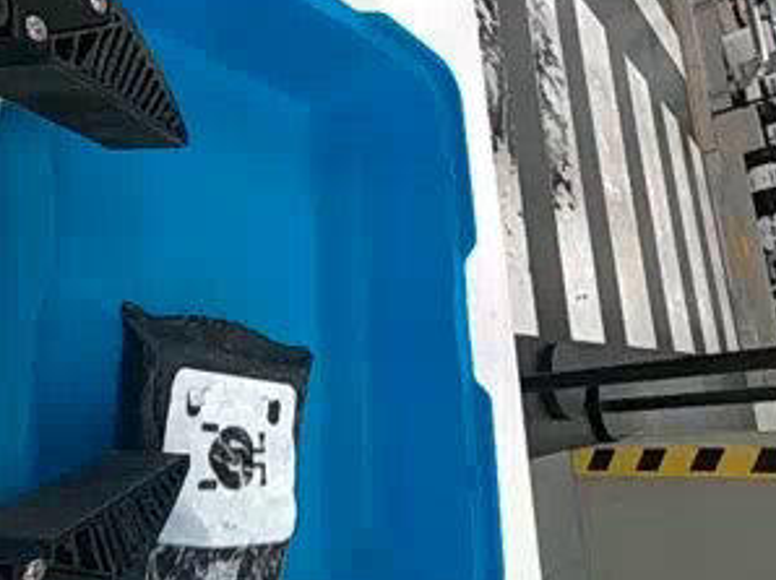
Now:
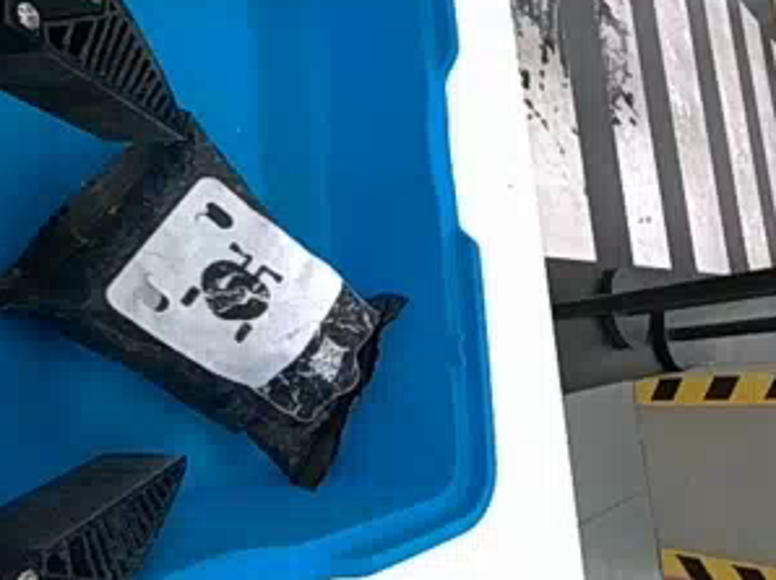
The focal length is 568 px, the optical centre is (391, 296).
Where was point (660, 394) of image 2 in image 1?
[595, 464]
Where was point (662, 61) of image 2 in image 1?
[597, 153]
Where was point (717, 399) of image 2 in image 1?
[647, 470]
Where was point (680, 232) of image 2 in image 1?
[613, 310]
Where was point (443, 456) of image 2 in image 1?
[464, 566]
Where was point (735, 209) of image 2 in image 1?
[660, 288]
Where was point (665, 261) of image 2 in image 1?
[599, 336]
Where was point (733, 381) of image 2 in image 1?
[660, 453]
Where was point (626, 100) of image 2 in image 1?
[565, 186]
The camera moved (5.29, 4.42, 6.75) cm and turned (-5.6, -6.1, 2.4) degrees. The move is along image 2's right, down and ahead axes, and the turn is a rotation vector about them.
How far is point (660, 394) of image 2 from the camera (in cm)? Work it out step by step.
Same point in image 1: (595, 464)
Lens distortion: small
Without the rotation = (595, 464) rotated by (5.6, 6.1, -2.4) degrees = (666, 401)
Shift in y = 401 − 394 = 7 px, too small to triangulate
Depth ≈ 208.5 cm
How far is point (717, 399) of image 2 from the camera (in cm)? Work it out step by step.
Same point in image 1: (647, 470)
Lens distortion: small
Without the rotation = (647, 470) rotated by (5.6, 6.1, -2.4) degrees = (723, 406)
Shift in y = 406 − 399 = 7 px, too small to triangulate
Depth ≈ 194.6 cm
